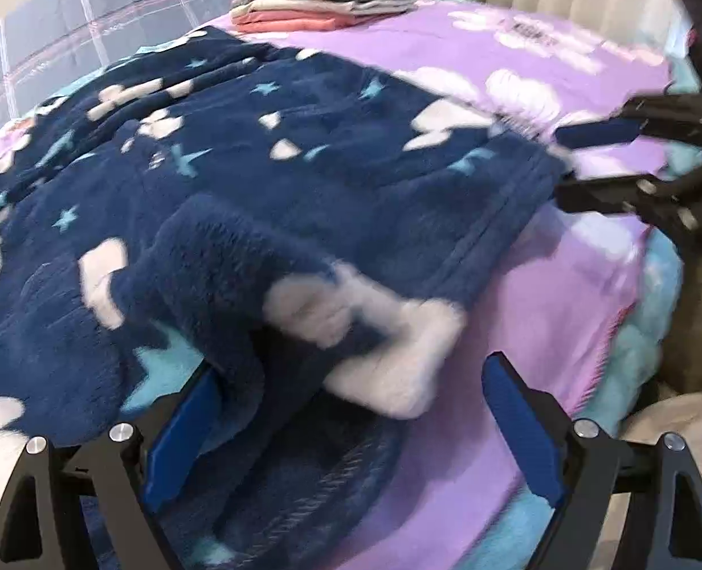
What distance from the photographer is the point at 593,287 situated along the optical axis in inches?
6.32

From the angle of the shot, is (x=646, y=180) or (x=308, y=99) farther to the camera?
(x=308, y=99)

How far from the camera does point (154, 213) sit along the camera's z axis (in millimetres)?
182

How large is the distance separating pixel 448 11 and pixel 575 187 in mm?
567

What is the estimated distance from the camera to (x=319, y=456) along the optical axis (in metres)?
0.121

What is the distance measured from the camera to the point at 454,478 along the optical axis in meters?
0.120

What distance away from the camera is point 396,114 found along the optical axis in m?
0.241

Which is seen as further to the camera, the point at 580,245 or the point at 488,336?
the point at 580,245

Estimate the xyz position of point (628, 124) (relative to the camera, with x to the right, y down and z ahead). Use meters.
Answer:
(0.153, -0.086, 0.133)

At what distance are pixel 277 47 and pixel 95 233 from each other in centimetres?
31.6

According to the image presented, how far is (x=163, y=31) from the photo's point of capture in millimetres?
742

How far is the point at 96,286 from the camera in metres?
0.158

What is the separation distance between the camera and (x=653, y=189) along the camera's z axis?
3.95 inches

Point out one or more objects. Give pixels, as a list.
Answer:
- rumpled fleece garment [259,210]

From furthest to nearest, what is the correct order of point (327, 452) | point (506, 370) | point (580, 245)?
point (580, 245) > point (327, 452) > point (506, 370)

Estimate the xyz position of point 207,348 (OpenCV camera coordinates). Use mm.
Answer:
(-43, 20, 100)

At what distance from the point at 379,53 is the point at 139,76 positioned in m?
0.289

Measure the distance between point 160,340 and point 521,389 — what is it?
0.444 feet
